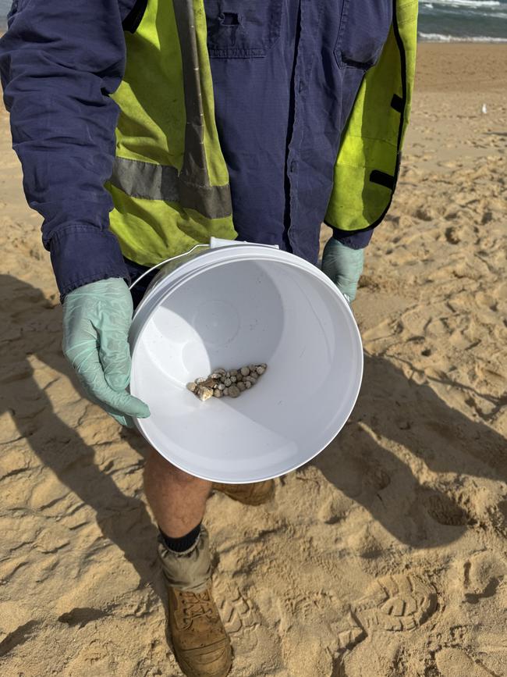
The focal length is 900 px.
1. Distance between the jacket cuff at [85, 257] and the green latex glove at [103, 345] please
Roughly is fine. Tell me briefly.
Approximately 0.1 meters.
